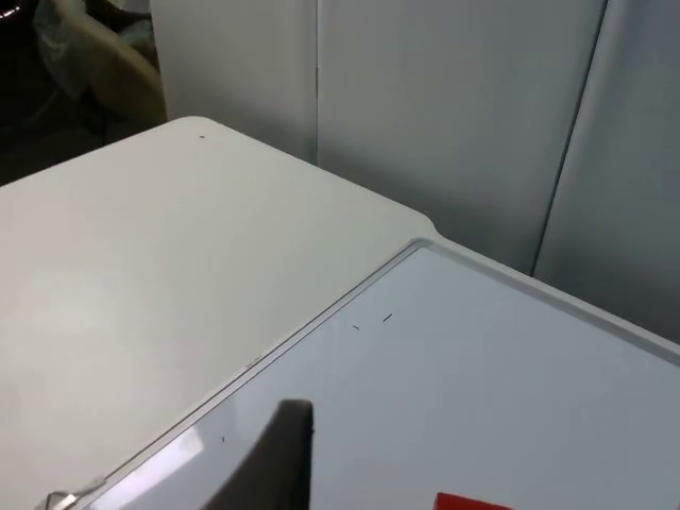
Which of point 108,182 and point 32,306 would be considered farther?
point 108,182

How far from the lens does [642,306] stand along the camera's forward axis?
775mm

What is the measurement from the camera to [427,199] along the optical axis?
929 mm

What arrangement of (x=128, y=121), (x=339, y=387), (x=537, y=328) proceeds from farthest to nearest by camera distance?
(x=128, y=121) > (x=537, y=328) > (x=339, y=387)

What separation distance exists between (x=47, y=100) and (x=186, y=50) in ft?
6.583

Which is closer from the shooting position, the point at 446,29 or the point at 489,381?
the point at 489,381

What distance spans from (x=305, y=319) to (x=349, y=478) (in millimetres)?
208

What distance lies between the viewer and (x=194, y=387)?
2.041 ft

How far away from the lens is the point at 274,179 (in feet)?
3.096

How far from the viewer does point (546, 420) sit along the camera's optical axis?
1.962ft

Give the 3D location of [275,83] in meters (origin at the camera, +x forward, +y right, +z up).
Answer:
(1.029, -0.100, 0.302)

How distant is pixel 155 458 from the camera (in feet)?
1.819

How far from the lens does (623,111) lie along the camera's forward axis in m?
0.685

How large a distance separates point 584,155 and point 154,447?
549 millimetres

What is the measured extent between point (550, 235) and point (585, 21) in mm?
256

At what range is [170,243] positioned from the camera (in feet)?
2.648

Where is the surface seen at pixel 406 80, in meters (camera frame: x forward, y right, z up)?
(0.858, 0.089, 0.256)
